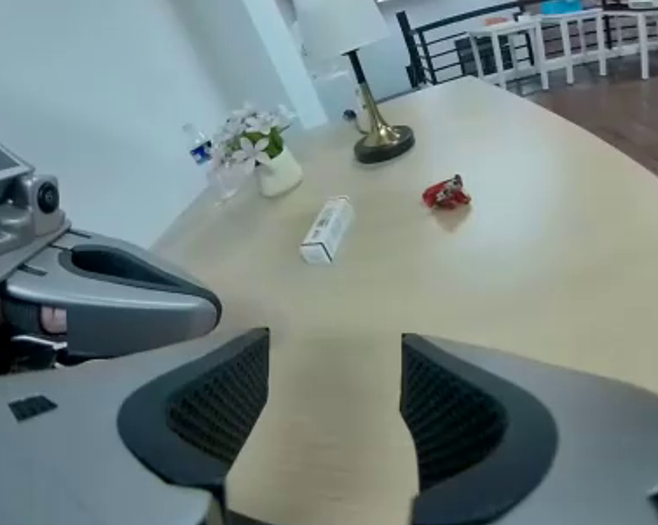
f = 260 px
### Tell me: point (283, 124) or point (341, 346), which is nearer the camera?
Point (341, 346).

### From the camera's point of view, which is nearer: point (550, 95) or point (466, 300)?
Point (466, 300).

### Given 20 inches, is point (517, 149) nearer the camera than that? True or false?
True.

